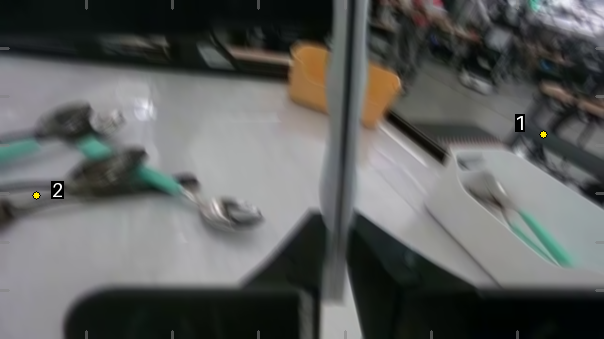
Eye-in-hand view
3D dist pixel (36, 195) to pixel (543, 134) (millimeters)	2772
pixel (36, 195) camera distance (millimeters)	247
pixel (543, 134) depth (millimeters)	2188
